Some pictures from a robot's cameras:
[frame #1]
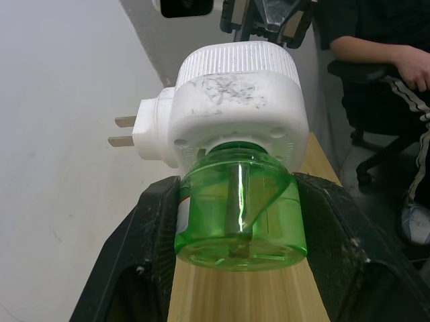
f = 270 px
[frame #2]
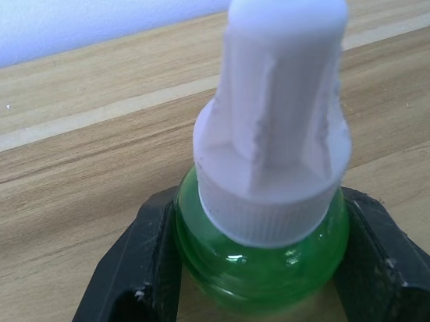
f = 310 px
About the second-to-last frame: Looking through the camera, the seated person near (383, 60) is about 82.5 cm away.
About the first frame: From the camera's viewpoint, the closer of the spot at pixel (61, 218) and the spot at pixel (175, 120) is the spot at pixel (175, 120).
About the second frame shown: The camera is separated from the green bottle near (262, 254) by 6.3 cm.
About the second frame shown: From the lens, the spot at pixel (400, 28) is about 15.3 cm away.
